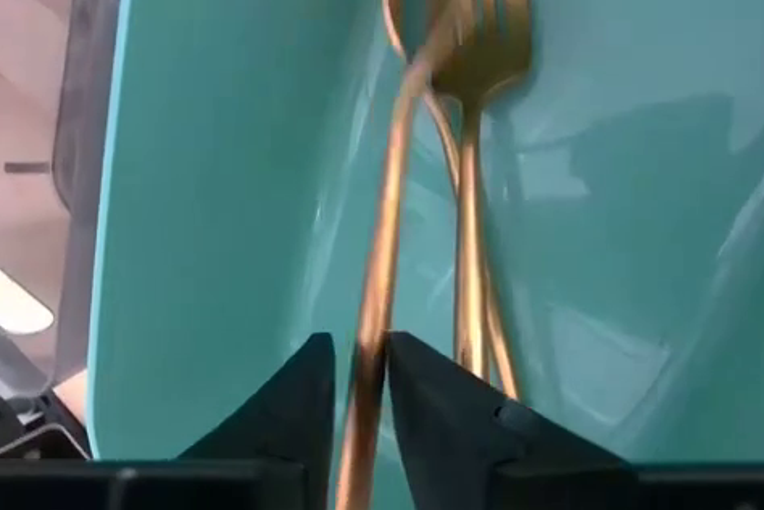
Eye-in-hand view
how far to strafe and how far to raise or lower to aim at the teal tray at x=210, y=210
Answer in metres. Left 0.042 m, then up 0.017 m
Compute the distance along the gripper's forward axis from the finger tips to the teal tray at x=210, y=210. Answer in metres. 0.049 m
